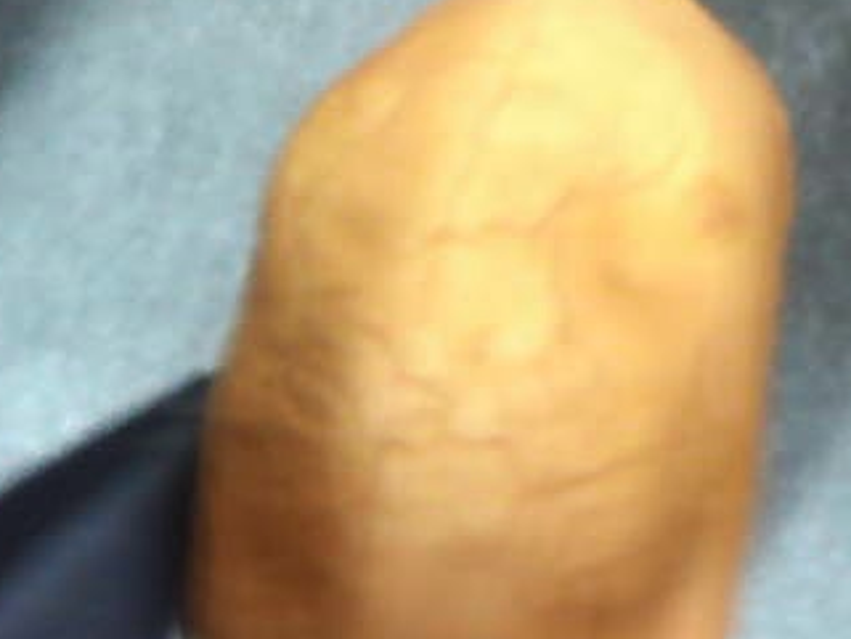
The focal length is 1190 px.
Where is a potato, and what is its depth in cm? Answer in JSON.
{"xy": [497, 361], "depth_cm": 10.1}
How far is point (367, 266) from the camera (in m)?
0.104
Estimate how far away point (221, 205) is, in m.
0.160
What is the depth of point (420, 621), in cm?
10.1
